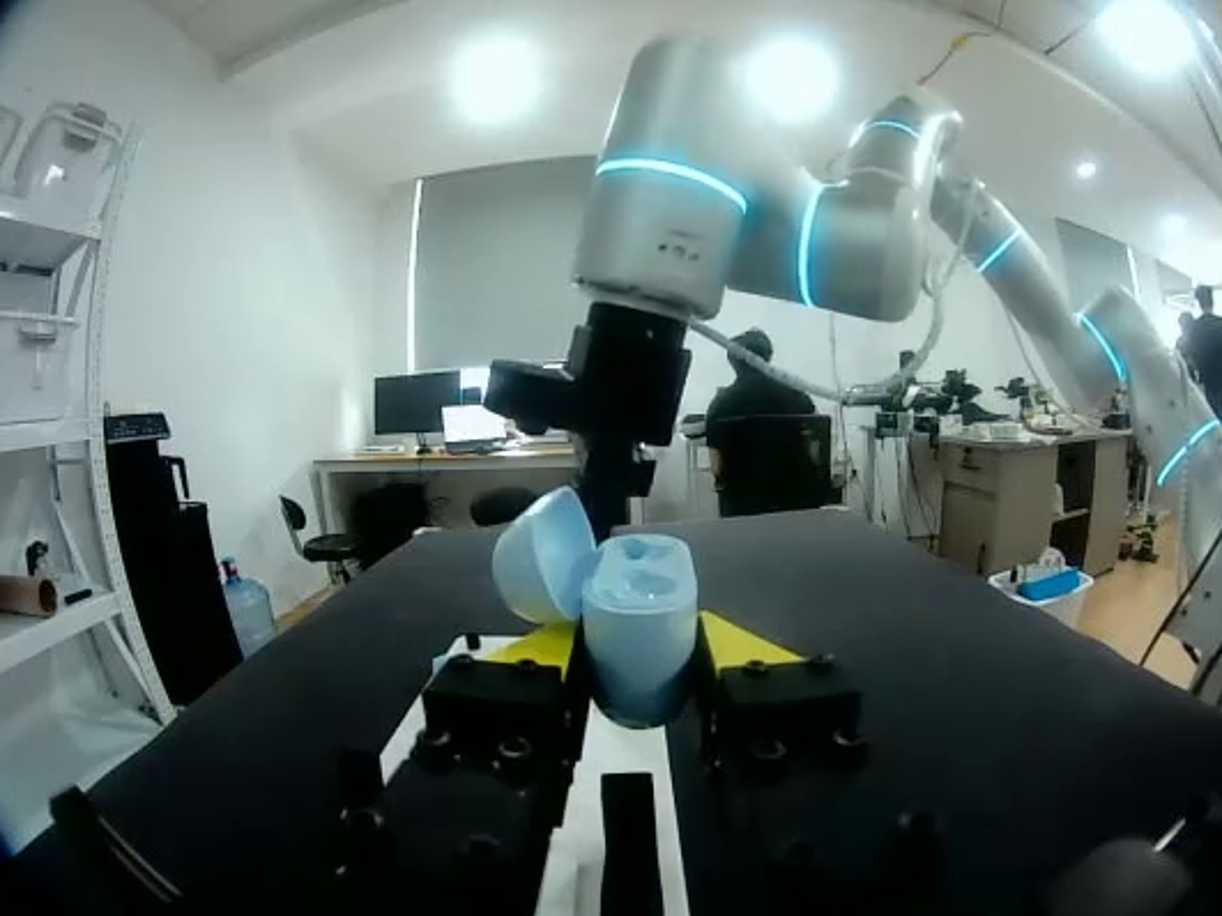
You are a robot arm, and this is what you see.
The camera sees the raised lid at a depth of 0.108 m.
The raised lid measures 0.025 m across.
